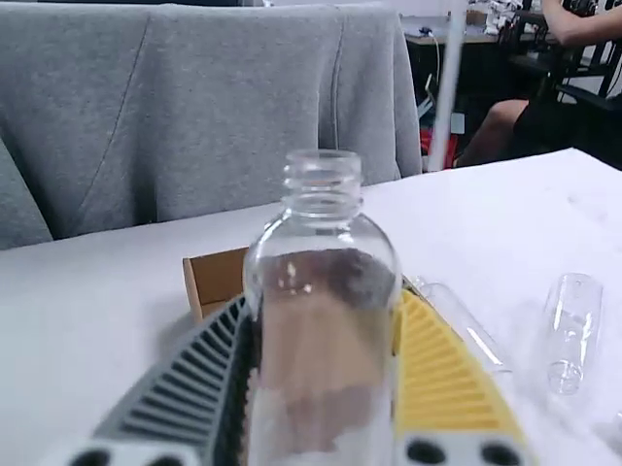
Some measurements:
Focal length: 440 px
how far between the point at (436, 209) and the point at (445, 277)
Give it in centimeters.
roughly 16.2 cm

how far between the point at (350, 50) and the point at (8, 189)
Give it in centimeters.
roughly 44.5 cm

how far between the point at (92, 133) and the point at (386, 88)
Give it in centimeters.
roughly 39.2 cm

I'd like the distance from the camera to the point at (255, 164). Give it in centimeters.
It's about 58.0 cm away.

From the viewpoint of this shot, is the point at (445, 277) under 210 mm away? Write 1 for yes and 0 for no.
0

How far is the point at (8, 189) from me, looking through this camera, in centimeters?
Depth: 48.6 cm.

